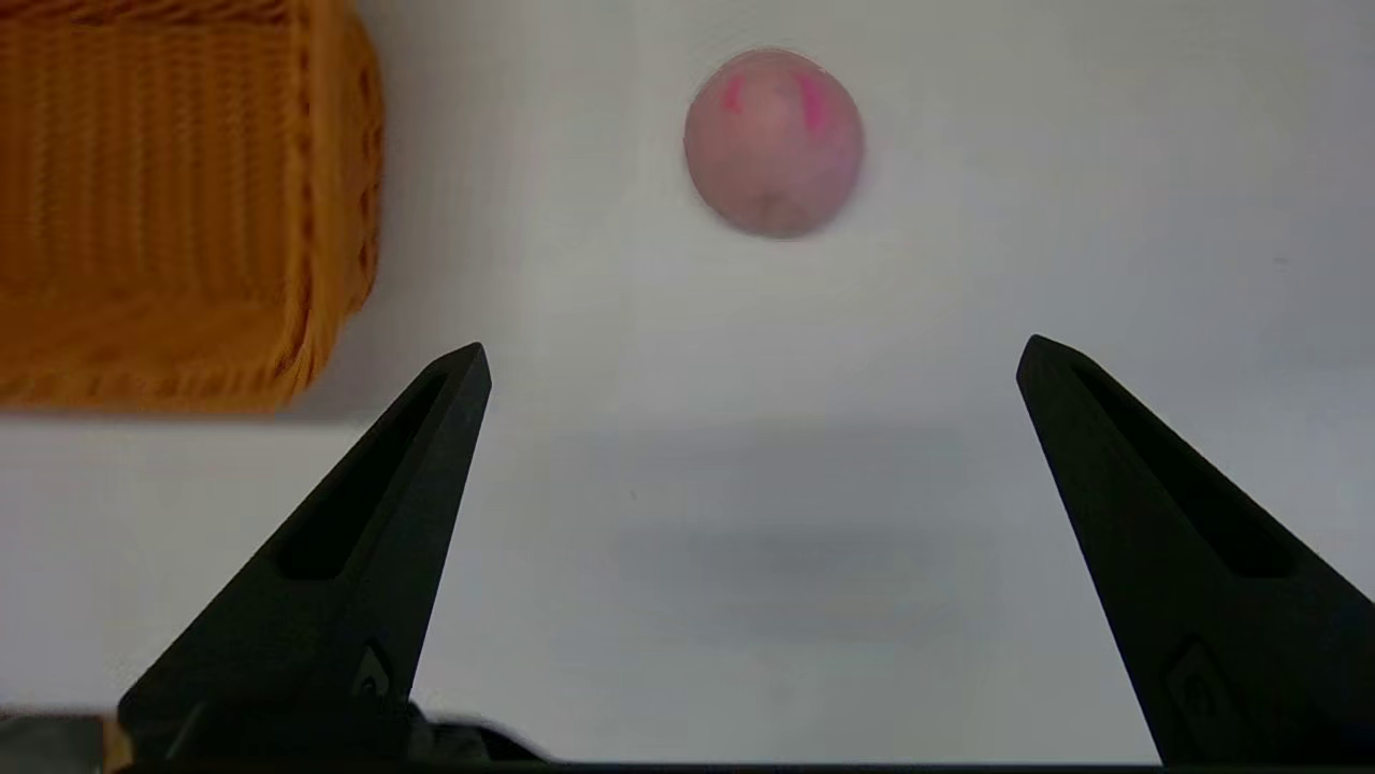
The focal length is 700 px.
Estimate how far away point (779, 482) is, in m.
0.29
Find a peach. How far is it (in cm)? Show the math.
Pixel: (775, 139)
Endpoints: (703, 84), (844, 205)
Apparent size = sqrt((844 - 703)**2 + (205 - 84)**2) = 186 px
Real size ~ 7.1 cm
Depth = focal length * real size / apparent size = 700 * 7.1 / 186 = 26.7 cm
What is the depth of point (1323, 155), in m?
0.27
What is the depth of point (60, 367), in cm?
24.3
